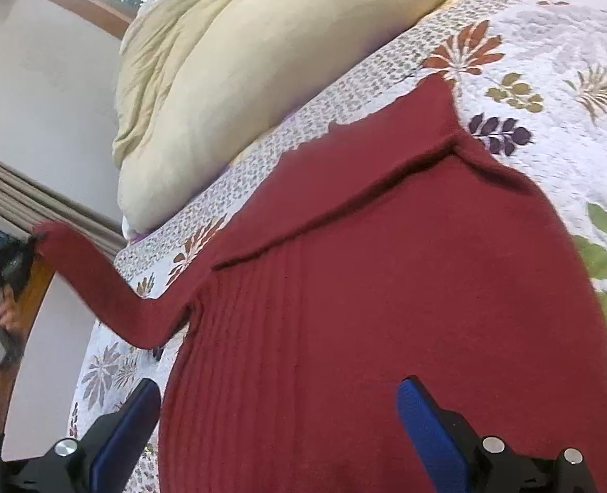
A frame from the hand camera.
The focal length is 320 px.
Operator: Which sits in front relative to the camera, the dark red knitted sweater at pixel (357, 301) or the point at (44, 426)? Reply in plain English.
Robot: Between the point at (44, 426) and the dark red knitted sweater at pixel (357, 301), the nearer to the camera turns out to be the dark red knitted sweater at pixel (357, 301).
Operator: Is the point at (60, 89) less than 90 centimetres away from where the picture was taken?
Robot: nope
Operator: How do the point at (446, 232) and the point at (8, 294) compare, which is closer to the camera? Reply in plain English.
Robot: Looking at the point at (446, 232) and the point at (8, 294), what sits nearer the lens is the point at (446, 232).
